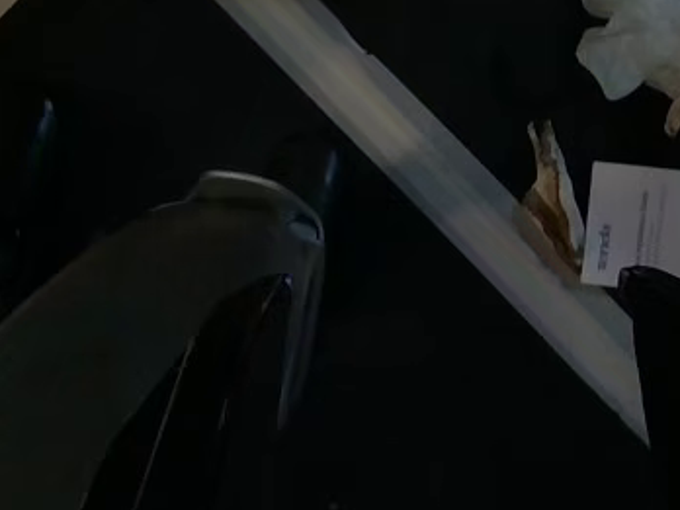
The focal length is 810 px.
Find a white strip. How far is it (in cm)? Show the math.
Location: (358, 92)
Endpoints: (385, 172), (436, 122)
Apparent span = √((436 − 385)² + (172 − 122)²) = 71 px
True span ≈ 5.9 cm
Distance = focal length × true span / apparent span = 810 × 5.9 / 71 = 67.3 cm
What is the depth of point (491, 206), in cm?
66.9
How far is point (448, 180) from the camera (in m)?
0.664
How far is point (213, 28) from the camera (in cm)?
64.8
